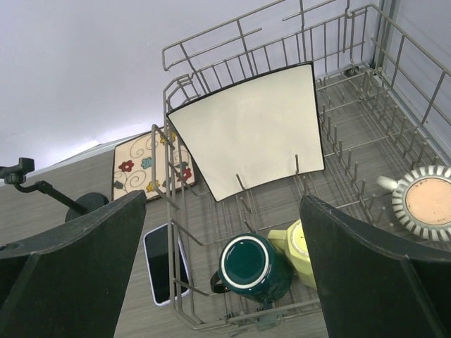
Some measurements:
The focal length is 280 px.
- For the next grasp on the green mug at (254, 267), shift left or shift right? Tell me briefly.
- The green mug at (254, 267) lies to the gripper's right.
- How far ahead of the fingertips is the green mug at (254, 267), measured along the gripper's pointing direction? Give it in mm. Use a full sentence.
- Looking down the gripper's axis, the fingertips are behind the green mug at (254, 267) by 51 mm.
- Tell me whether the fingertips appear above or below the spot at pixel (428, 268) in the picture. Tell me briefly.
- In the picture, the fingertips are above the spot at pixel (428, 268).
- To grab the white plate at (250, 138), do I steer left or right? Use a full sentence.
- Compared with the jaws, the white plate at (250, 138) is off to the right.
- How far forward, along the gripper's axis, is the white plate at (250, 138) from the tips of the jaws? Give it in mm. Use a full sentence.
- The gripper's remaining advance to be level with the white plate at (250, 138) is 241 mm.
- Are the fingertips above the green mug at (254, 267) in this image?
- Yes.
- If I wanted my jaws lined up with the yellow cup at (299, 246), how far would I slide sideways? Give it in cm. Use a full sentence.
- The left-right offset of the yellow cup at (299, 246) with respect to the end effector is 9.2 cm to the right.
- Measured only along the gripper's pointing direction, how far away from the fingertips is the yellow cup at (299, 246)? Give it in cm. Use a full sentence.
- Moving straight along its axis, the tool tip reaches the level of the yellow cup at (299, 246) after 6.1 cm.
